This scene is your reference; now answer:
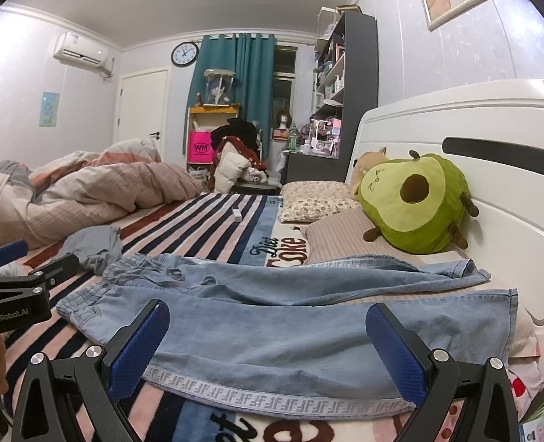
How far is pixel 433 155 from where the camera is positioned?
0.520 metres

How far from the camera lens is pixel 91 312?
292 millimetres

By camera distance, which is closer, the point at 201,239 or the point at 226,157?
the point at 201,239

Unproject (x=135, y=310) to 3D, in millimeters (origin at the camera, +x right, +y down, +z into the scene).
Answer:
(-240, 154, 342)

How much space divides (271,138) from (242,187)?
4.023 ft

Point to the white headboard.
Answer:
[501,212]

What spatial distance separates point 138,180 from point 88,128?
8.702 feet

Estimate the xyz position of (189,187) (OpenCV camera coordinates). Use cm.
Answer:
(-43.0, -18.0, 117.5)

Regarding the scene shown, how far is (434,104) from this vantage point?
0.620m

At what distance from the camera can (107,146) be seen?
9.210 ft

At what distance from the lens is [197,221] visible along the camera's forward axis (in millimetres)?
899

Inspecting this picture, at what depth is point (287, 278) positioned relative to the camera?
402 mm

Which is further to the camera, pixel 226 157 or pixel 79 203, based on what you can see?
pixel 226 157

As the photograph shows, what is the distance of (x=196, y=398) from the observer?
21.3 centimetres

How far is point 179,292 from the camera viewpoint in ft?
1.321

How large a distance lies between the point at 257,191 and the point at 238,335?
5.933 ft

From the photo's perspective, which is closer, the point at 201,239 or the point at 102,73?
the point at 201,239

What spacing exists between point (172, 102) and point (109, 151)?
8.143ft
